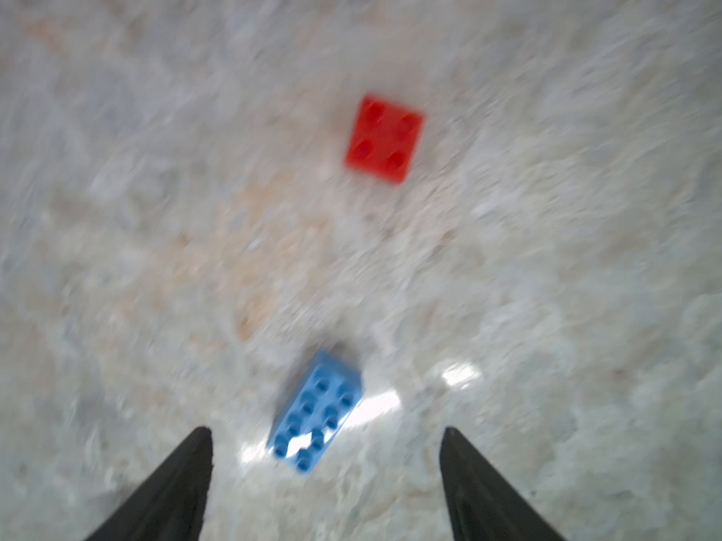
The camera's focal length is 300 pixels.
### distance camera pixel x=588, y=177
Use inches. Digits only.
7.1

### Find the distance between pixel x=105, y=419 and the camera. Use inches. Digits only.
7.7

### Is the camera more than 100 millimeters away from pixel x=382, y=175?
yes

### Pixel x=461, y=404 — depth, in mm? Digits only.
204

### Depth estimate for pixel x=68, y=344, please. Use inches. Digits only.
7.2

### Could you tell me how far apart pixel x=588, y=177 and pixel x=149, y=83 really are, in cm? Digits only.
24.7

